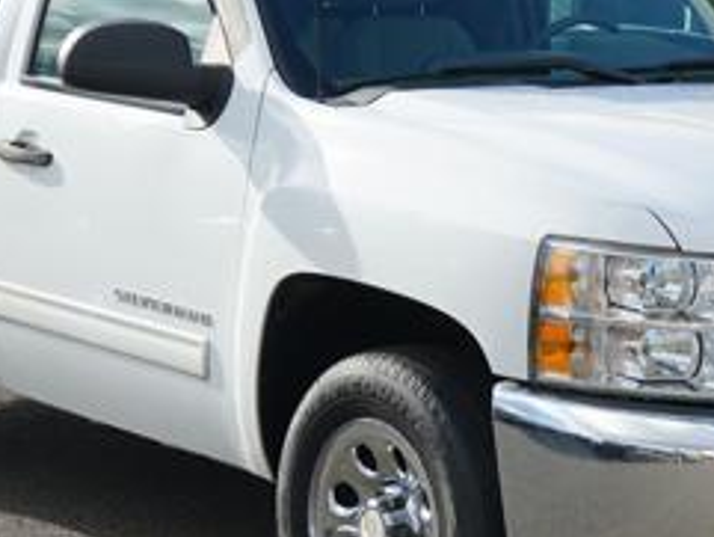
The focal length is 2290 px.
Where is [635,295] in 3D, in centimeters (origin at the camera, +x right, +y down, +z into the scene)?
(57, 5, 470)

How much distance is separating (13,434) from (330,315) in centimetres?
287

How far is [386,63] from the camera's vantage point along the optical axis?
18.9ft

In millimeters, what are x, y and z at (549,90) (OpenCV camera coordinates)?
(478, -441, 5670)

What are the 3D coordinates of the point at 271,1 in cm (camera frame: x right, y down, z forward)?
(-22, -68, 581)

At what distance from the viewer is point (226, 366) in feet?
18.5

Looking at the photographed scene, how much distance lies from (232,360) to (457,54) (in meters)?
0.98

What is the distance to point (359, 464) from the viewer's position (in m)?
5.36

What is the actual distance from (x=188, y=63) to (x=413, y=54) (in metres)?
0.58

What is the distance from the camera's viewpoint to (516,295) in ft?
15.8

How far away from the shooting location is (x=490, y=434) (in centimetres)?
499

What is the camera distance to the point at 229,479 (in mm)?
7624

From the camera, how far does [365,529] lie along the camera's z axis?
17.4 ft

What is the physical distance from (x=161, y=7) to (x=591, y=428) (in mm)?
2055

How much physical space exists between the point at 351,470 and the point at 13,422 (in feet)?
10.8

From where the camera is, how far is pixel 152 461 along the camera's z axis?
7.83 meters

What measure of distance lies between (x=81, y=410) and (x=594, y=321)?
6.54 feet

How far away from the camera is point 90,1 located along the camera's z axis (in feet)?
20.8
